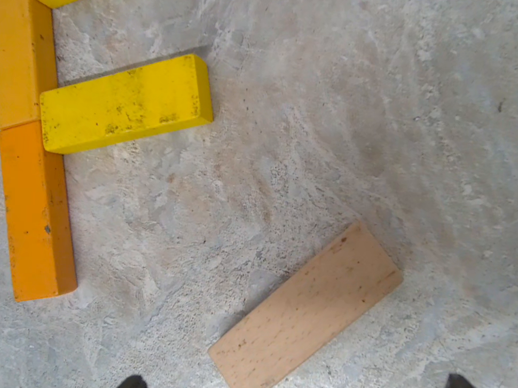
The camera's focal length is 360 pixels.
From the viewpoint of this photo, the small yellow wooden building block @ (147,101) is 17.9 cm away.
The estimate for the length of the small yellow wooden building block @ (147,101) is 9.3 cm.
